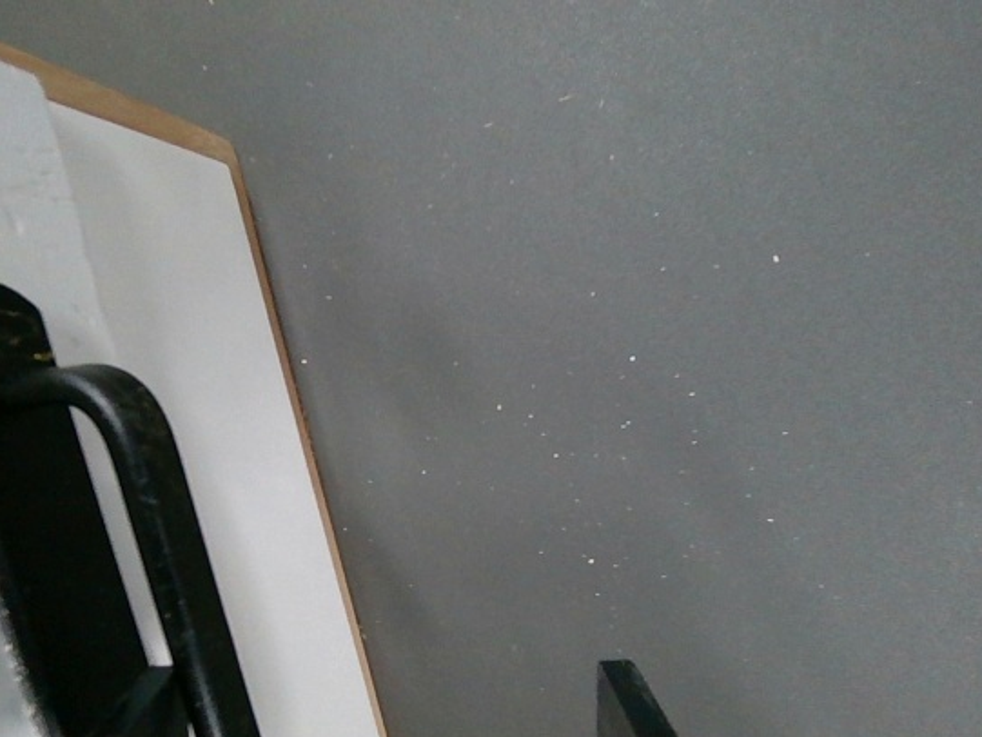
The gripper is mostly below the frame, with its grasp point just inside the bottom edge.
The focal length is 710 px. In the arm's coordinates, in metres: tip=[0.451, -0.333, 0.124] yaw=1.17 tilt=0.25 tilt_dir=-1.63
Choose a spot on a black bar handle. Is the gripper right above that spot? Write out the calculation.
Black bar handle: pixel (173, 545)
Spot straight below the gripper: (492, 537)
Gap right in the image ≈ -0.038 m
Gap up in the image ≈ 0.045 m
Image right, in the arm's axes = (cos(yaw), sin(yaw)) = (cos(1.17), sin(1.17)) = (0.390, 0.921)
Image up, in the arm's axes = (-sin(yaw), cos(yaw)) = (-0.921, 0.390)
Move = gap right × image right + gap up × image up = -0.038 × (0.390, 0.921) + 0.045 × (-0.921, 0.390) = (-0.056, -0.017) m
Goal = tip + move = (0.451, -0.333) + (-0.056, -0.017) = (0.395, -0.350) m
Length of the move = √((-0.056)² + (-0.017)²) = 0.059 m
Lined up (within 0.02 m)? 0.059 ≥ 0.02, so no
